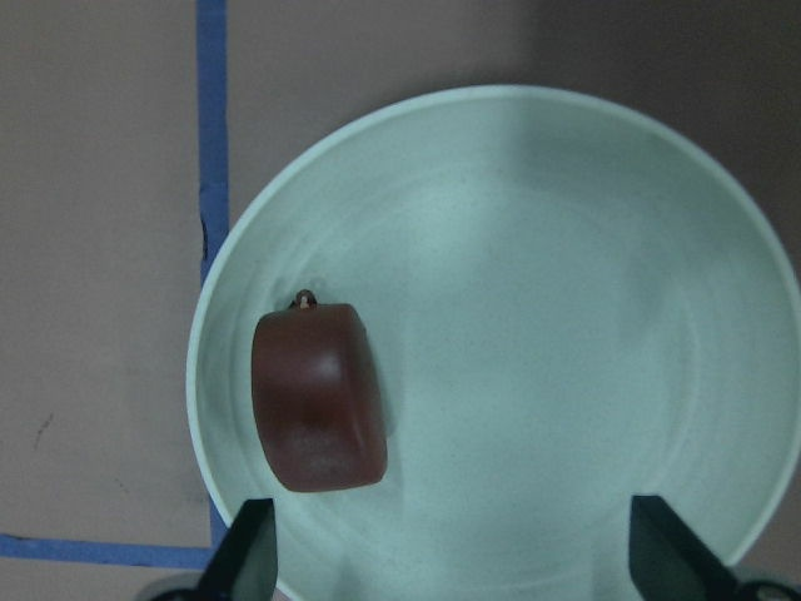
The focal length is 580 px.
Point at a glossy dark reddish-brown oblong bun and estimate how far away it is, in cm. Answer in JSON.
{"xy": [313, 369], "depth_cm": 17.2}
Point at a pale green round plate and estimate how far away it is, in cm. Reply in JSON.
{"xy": [571, 291], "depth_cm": 20.0}
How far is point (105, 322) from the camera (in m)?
0.212
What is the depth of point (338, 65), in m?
0.189
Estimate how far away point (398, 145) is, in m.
0.178
